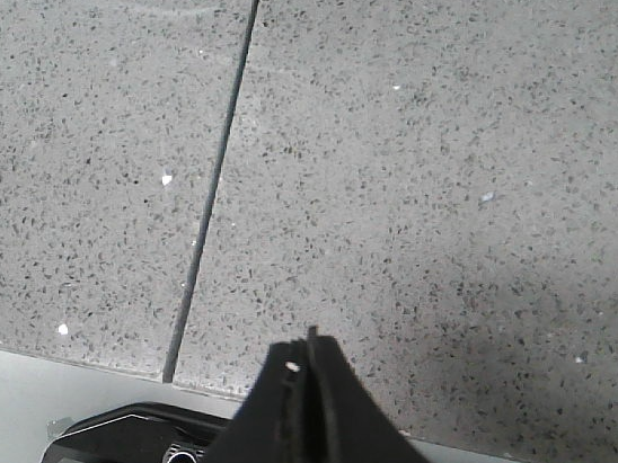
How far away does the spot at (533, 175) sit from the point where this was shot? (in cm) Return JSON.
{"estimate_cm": 24.0}
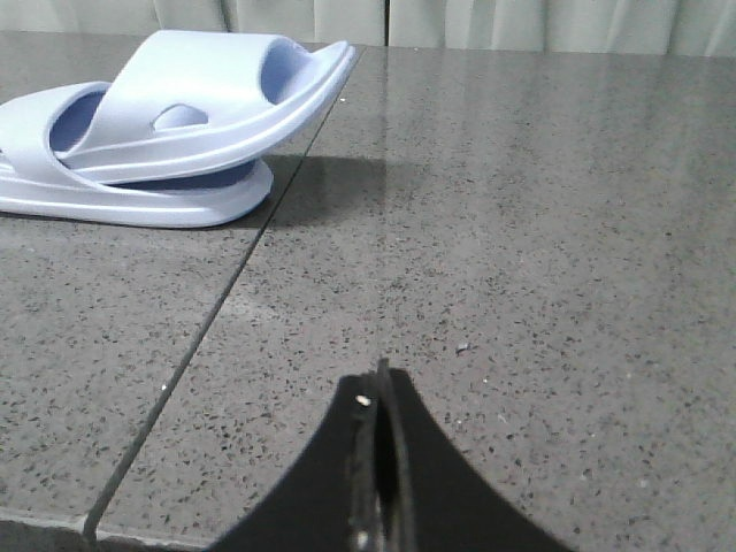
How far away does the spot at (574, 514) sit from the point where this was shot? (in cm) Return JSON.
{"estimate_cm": 18.6}
